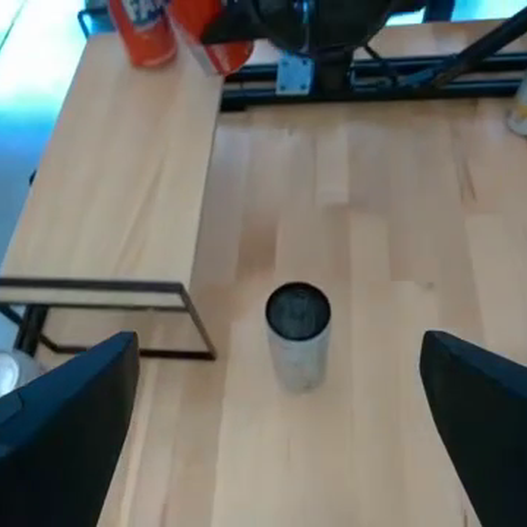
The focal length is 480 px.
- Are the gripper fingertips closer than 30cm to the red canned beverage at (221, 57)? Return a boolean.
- False
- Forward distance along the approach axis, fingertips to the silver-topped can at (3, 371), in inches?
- 11.2in.
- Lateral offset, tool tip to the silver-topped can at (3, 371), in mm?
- 224mm to the left.
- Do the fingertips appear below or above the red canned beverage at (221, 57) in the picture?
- Below.
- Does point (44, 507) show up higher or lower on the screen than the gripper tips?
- Lower.
